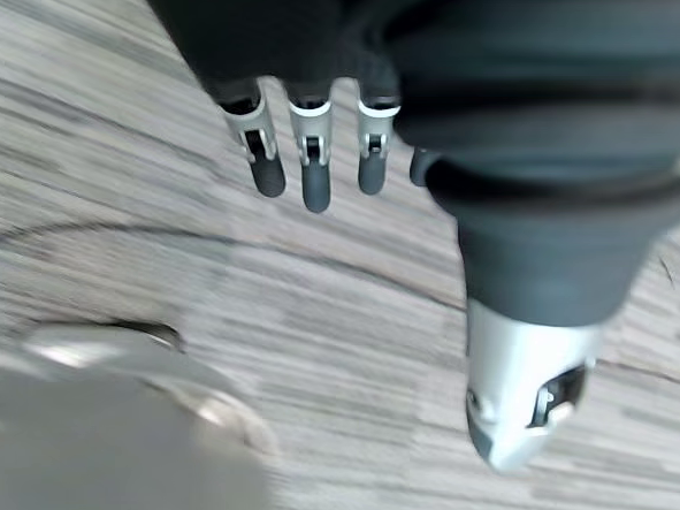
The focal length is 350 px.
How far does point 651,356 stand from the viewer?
2.887 feet

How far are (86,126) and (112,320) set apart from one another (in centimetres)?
27.9

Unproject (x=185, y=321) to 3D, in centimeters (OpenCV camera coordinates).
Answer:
(-23.2, 10.1, 53.1)

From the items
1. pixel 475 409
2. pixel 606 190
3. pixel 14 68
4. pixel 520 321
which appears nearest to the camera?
pixel 606 190

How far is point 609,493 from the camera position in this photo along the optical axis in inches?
31.60

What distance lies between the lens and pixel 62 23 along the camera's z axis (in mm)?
513

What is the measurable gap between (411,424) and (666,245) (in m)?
0.871

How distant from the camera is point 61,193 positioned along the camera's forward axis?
0.495 meters

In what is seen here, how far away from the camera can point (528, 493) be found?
2.403 feet

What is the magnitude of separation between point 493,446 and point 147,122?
60.2cm

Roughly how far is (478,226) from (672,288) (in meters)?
1.237

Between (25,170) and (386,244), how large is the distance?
55.2cm

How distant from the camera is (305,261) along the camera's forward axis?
60.9 cm

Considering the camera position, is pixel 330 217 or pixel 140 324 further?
pixel 330 217

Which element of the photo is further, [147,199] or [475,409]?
[147,199]

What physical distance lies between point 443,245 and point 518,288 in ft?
2.187

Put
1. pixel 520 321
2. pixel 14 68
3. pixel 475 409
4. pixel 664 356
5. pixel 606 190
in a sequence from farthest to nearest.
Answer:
1. pixel 664 356
2. pixel 14 68
3. pixel 475 409
4. pixel 520 321
5. pixel 606 190

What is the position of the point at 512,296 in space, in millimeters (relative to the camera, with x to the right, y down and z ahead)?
(32, 8, 63)

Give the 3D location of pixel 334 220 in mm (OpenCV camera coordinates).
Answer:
(-10, -63, 633)

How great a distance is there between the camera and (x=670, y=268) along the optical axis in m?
0.932

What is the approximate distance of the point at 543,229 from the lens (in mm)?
51

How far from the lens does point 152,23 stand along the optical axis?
21.75 inches

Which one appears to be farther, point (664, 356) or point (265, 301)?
point (664, 356)
